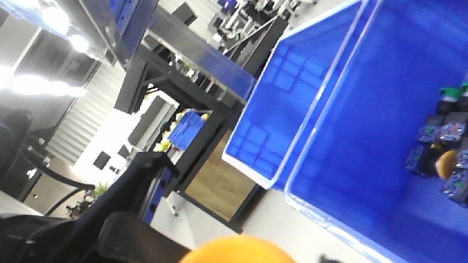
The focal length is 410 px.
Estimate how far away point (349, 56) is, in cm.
59.1
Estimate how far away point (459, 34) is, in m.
0.55
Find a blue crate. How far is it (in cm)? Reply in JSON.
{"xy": [305, 66], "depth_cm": 97.4}
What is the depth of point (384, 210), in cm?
58.1
